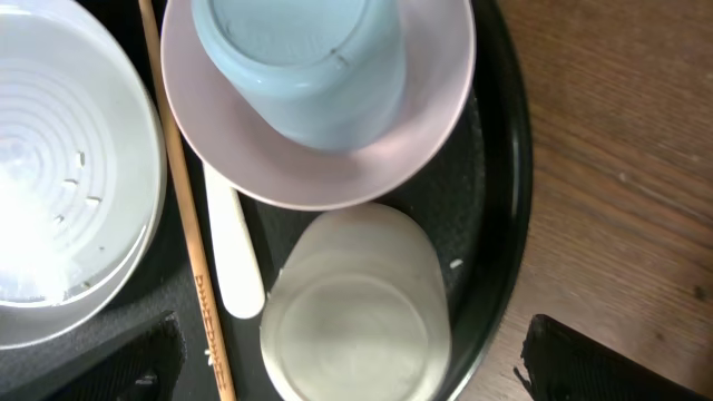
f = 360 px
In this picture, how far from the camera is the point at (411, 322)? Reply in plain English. Close to 9.8 centimetres.
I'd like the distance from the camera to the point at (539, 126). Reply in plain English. Roughly 18.3 centimetres from the viewpoint.
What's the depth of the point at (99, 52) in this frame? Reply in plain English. About 18.5 centimetres from the camera.
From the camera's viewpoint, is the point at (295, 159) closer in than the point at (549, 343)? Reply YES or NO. NO
